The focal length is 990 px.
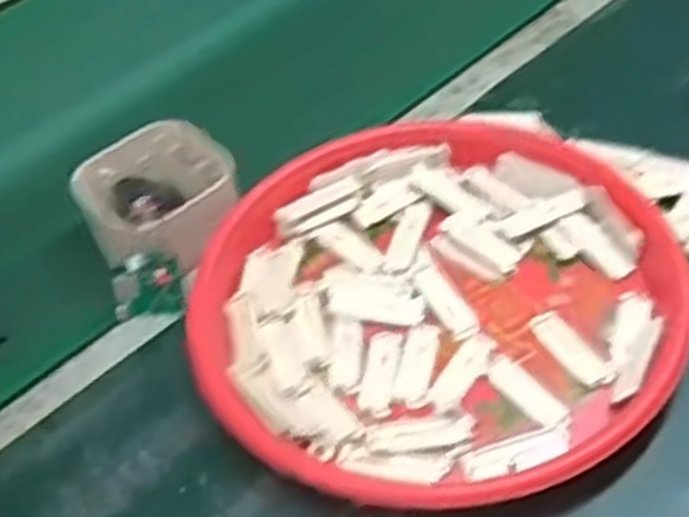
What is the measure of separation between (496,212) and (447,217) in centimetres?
3.2

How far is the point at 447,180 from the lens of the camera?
66.7 cm

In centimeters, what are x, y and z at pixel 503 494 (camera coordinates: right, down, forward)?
(8.4, 12.4, 51.6)

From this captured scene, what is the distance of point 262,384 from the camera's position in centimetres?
57.5

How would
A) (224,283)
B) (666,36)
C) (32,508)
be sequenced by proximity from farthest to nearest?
(666,36) > (224,283) > (32,508)

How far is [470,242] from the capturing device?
635 mm

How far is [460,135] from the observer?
0.694 m

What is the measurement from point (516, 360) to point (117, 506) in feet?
0.777

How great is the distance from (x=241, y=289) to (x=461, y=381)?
15.3cm

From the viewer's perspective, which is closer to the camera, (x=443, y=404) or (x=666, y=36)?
(x=443, y=404)

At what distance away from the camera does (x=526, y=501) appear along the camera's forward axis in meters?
0.518

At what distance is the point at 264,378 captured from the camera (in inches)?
22.77

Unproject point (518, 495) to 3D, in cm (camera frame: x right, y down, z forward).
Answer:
(9.2, 12.5, 51.7)

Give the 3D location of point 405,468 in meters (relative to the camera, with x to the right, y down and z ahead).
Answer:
(0.033, 0.112, 0.527)

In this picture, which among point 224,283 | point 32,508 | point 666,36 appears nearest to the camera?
point 32,508

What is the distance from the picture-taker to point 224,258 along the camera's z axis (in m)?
0.631

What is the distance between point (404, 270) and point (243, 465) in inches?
6.32

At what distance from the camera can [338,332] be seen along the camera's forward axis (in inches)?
23.63

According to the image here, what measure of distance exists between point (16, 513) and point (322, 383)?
0.180 meters

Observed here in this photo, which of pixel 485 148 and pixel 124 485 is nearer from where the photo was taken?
pixel 124 485

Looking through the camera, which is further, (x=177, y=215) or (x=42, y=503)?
(x=177, y=215)

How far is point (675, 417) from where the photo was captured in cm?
54.8

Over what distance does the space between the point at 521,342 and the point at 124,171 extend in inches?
11.39
